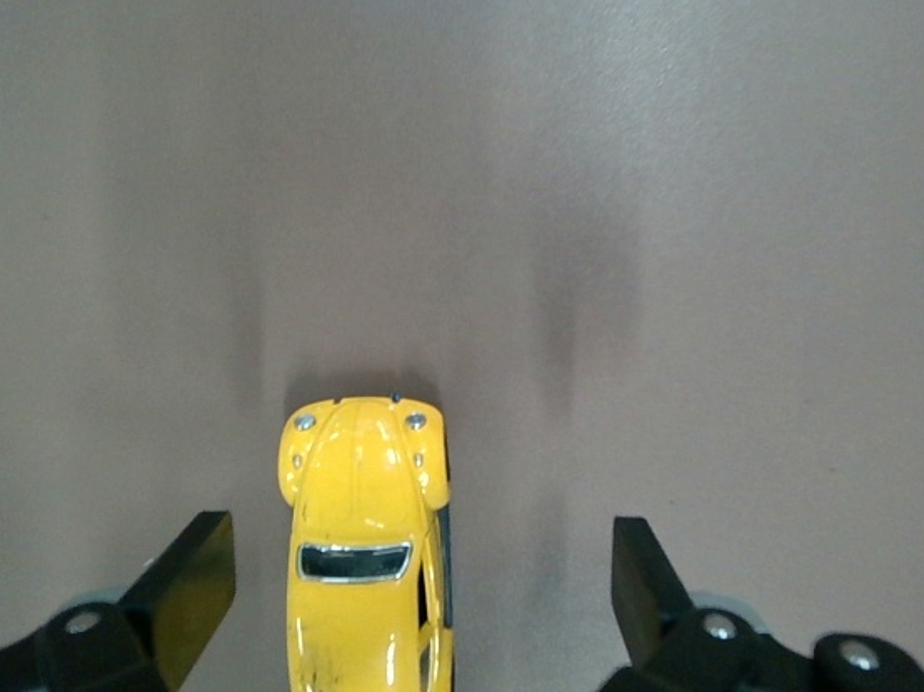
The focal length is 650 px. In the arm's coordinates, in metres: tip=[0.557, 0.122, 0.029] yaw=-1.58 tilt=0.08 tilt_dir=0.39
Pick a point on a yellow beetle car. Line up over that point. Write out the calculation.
Yellow beetle car: at (362, 549)
Going straight down, the gripper lands at: (430, 522)
Gap right in the image ≈ -0.017 m
Gap up in the image ≈ -0.004 m
Image right, in the arm's axes = (cos(yaw), sin(yaw)) = (cos(-1.58), sin(-1.58)) = (-0.009, -1.000)
Image up, in the arm's axes = (-sin(yaw), cos(yaw)) = (1.000, -0.009)
Move = gap right × image right + gap up × image up = -0.017 × (-0.009, -1.000) + (-0.004) × (1.000, -0.009) = (-0.004, 0.017) m
Target = tip + move = (0.557, 0.122) + (-0.004, 0.017) = (0.553, 0.139) m
Length of the move = √((-0.004)² + 0.017²) = 0.017 m
Lined up already (within 0.02 m)? 0.017 < 0.02, so yes
